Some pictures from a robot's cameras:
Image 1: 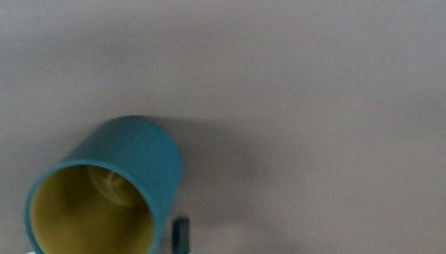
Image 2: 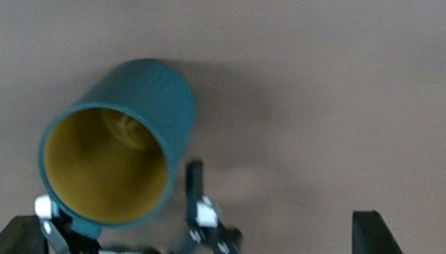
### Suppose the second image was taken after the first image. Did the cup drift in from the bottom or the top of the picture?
The bottom

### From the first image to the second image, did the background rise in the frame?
Yes

